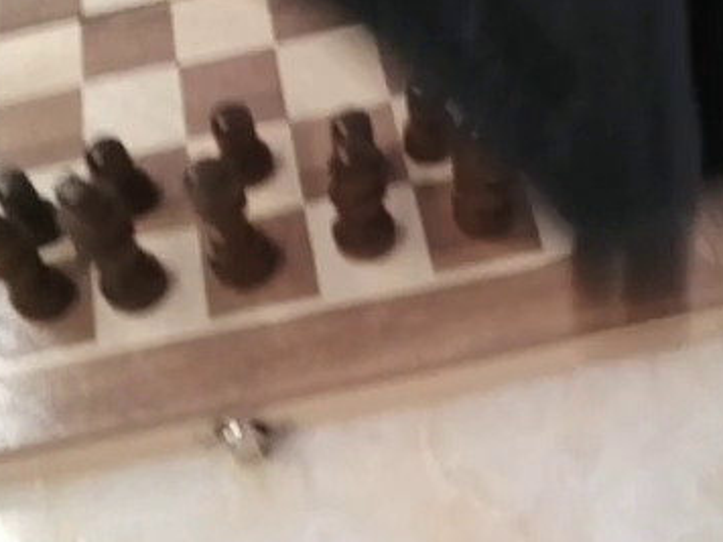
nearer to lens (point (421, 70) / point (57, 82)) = Point (421, 70).
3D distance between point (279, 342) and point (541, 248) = 7.4 cm.
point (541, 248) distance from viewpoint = 27.6 cm.
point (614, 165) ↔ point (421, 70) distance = 2.4 cm.
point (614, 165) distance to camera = 11.0 cm.
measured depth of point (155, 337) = 27.3 cm.
